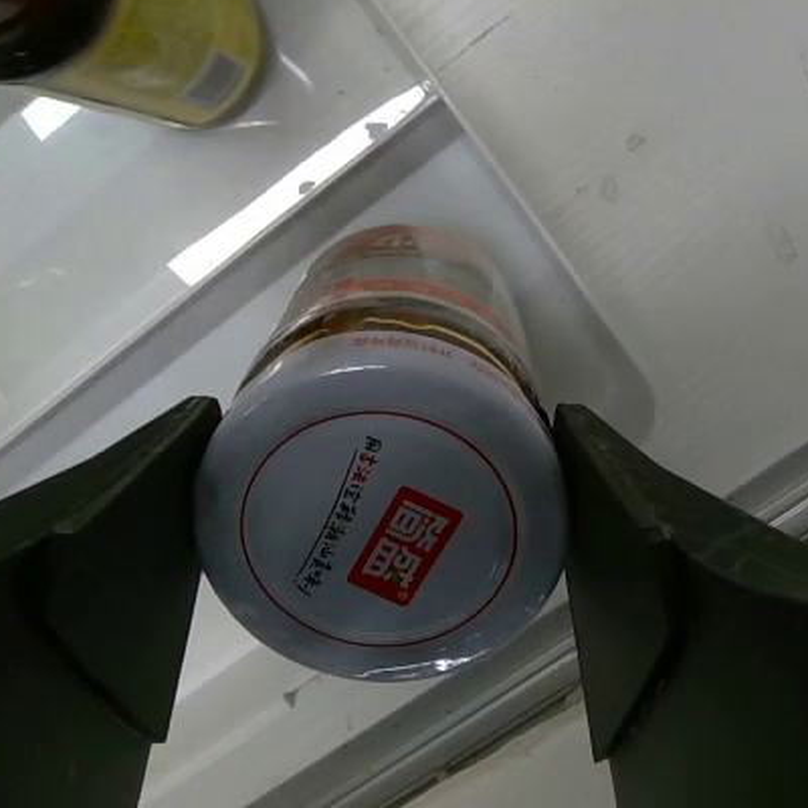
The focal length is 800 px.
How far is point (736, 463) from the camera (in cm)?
24.3
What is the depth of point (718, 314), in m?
0.23
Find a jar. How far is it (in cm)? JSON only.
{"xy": [380, 510], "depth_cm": 12.4}
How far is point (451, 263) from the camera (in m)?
0.18
